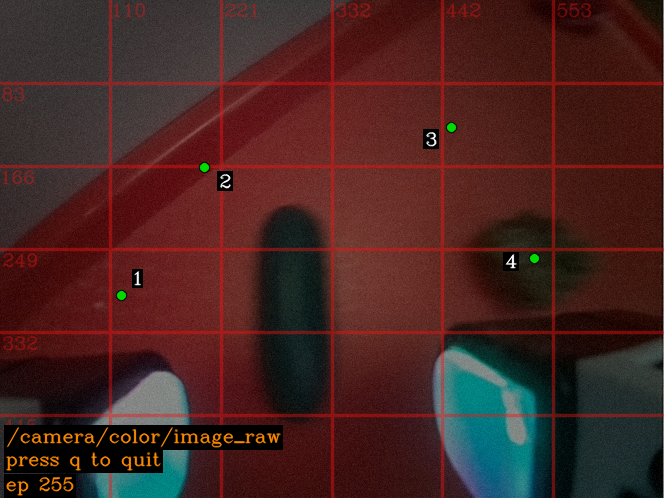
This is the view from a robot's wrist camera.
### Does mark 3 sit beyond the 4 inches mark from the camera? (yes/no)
yes

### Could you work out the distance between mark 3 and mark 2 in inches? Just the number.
4.0

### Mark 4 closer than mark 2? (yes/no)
yes

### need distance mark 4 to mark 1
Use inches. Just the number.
5.5

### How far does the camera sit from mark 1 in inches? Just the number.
4.7

